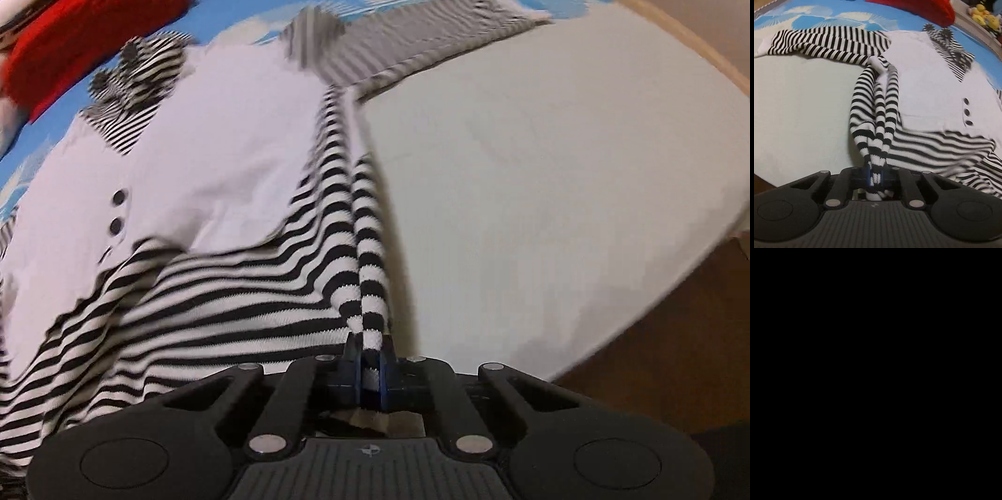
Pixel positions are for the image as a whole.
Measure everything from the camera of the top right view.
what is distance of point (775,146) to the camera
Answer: Its depth is about 14.9 cm.
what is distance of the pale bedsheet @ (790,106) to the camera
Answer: Its depth is about 17.8 cm.
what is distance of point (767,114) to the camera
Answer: Its depth is about 16.3 cm.
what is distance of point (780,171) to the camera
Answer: Its depth is about 13.7 cm.
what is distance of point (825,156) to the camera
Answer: Its depth is about 16.0 cm.
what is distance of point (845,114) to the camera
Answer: Its depth is about 19.3 cm.
